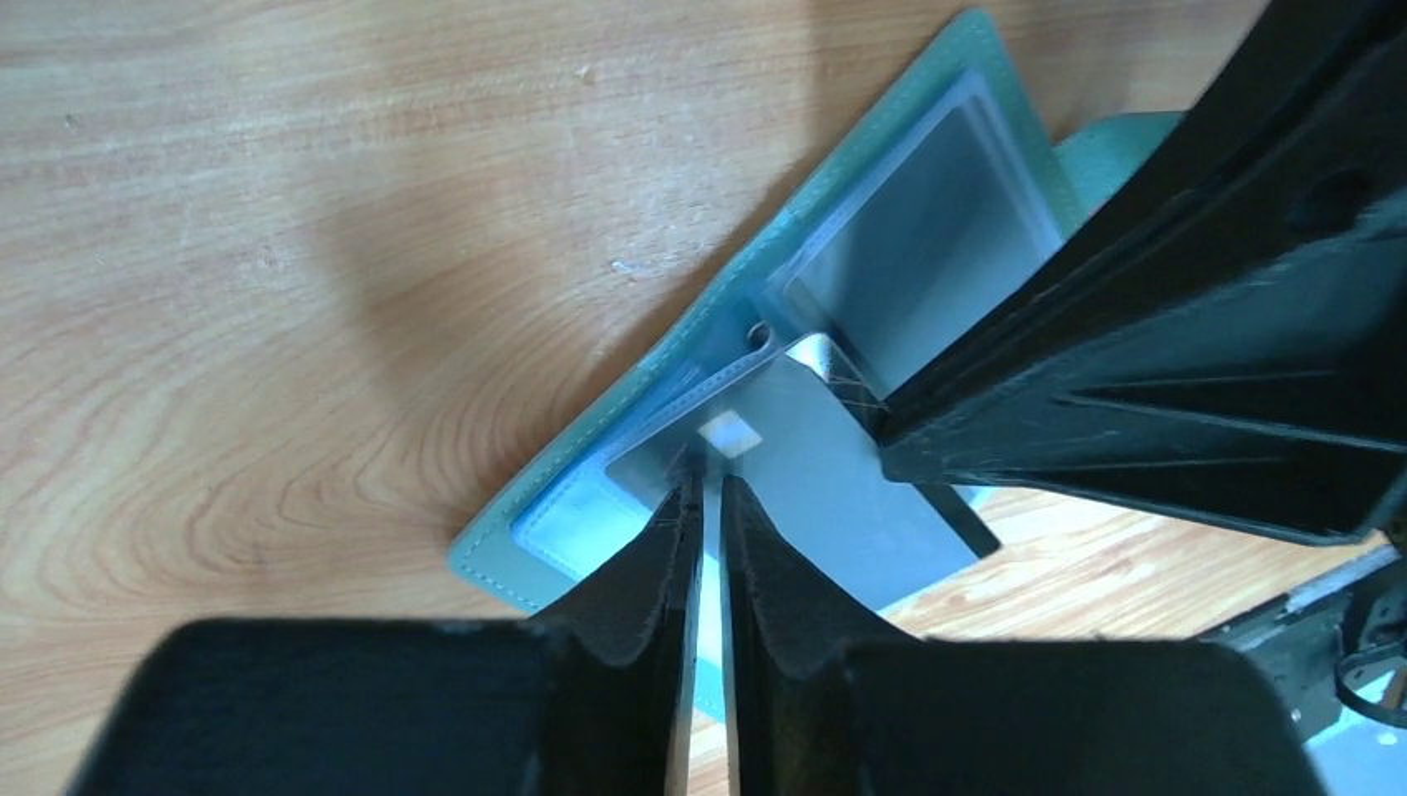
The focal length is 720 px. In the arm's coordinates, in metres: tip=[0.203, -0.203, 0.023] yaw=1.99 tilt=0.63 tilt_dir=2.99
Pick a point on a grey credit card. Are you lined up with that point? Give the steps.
Grey credit card: pixel (891, 534)
Spot straight below the gripper: (682, 456)
Error right in the picture ≈ 0.041 m
Error up in the picture ≈ -0.015 m
Picture right, in the arm's axes = (cos(yaw), sin(yaw)) = (cos(1.99), sin(1.99)) = (-0.407, 0.913)
Picture up, in the arm's axes = (-sin(yaw), cos(yaw)) = (-0.913, -0.407)
Move = error right * picture right + error up * picture up = 0.041 * (-0.407, 0.913) + (-0.015) * (-0.913, -0.407) = (-0.003, 0.044) m
Goal = tip + move = (0.203, -0.203) + (-0.003, 0.044) = (0.200, -0.159) m
Length of the move = sqrt((-0.003)^2 + 0.044^2) = 0.044 m
Lined up (within 0.02 m)? 0.044 >= 0.02, so no
